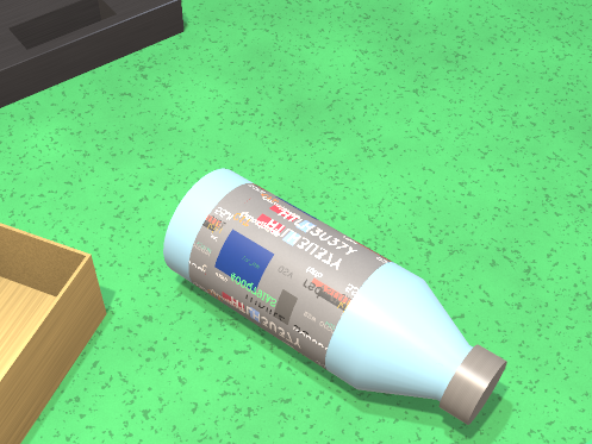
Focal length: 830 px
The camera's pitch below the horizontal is 48°.
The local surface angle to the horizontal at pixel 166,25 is 90°.
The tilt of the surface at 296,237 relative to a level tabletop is 0°.
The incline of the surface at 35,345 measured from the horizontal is 89°.
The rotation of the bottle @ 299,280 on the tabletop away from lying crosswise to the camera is 37°.
